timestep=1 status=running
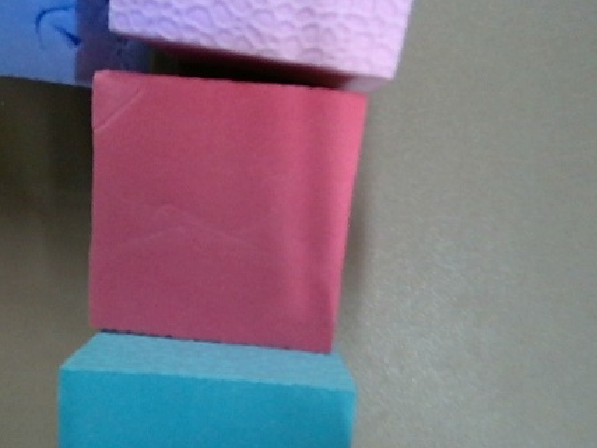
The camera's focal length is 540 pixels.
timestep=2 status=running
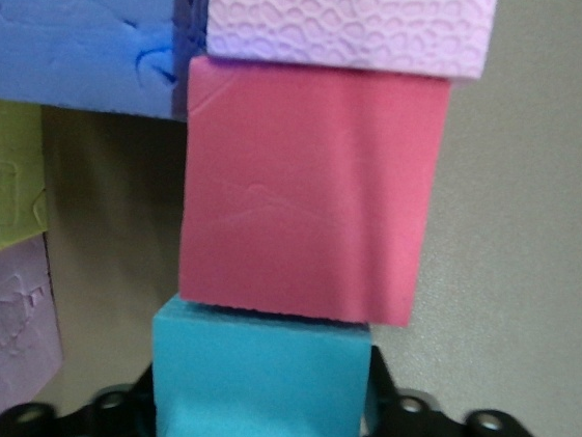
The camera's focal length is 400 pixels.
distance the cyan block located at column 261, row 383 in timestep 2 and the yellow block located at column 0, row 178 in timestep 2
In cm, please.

11.0

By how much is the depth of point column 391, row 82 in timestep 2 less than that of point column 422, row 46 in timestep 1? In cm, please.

8.3

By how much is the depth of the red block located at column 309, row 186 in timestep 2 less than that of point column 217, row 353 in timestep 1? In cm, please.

2.2

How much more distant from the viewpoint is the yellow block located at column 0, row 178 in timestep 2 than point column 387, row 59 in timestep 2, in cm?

5.2

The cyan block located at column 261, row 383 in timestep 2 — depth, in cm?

10.6

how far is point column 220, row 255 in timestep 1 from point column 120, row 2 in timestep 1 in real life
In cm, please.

5.5

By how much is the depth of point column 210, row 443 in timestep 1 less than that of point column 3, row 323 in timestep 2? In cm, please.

3.9

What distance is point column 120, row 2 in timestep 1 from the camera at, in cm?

10.5

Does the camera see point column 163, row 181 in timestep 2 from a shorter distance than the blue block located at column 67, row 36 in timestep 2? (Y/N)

N

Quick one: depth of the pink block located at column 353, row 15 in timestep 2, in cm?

8.2

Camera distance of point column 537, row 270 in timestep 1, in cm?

18.3

